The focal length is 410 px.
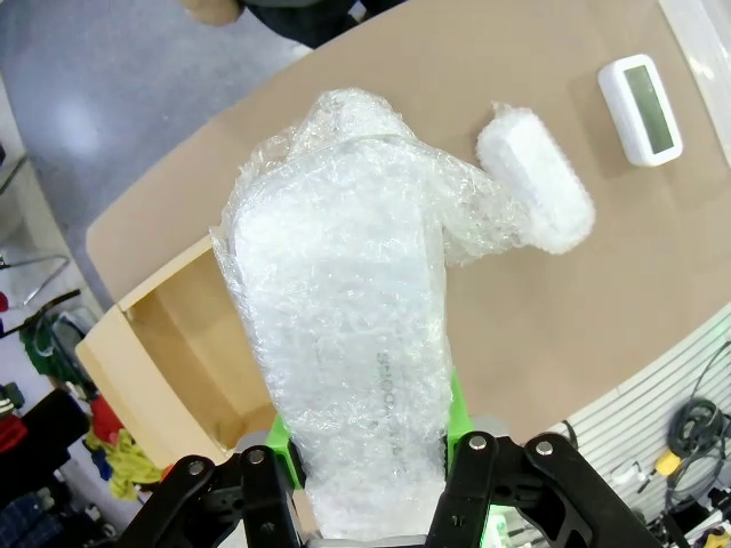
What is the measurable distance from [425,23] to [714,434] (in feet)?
3.263

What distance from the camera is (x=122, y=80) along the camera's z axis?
1289 mm

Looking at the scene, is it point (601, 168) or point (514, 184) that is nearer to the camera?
point (514, 184)

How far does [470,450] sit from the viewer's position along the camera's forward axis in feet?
0.325

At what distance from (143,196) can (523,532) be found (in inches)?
35.93

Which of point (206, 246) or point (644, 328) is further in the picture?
point (644, 328)

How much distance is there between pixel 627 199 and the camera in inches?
18.19

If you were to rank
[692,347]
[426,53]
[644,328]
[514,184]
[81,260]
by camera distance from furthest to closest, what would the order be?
[81,260], [692,347], [644,328], [426,53], [514,184]

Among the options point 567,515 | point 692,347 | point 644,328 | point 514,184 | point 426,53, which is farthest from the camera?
point 692,347

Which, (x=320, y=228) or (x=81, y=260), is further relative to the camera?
(x=81, y=260)

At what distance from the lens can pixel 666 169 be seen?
448 mm

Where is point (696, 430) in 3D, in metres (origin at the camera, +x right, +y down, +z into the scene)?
(0.712, 0.327, 0.660)

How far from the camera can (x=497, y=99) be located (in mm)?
443

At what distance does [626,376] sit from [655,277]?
0.151 metres

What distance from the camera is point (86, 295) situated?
1.483 m

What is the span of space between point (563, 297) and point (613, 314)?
0.285ft

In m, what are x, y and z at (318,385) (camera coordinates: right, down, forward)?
(-0.013, 0.027, 0.106)

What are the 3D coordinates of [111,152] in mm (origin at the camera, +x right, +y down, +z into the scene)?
(-1007, -502, 1352)

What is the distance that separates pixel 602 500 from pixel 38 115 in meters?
2.131

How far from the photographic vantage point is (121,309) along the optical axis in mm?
435

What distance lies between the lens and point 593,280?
0.490 metres

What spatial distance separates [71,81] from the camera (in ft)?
4.226

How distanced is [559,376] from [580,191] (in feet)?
0.871
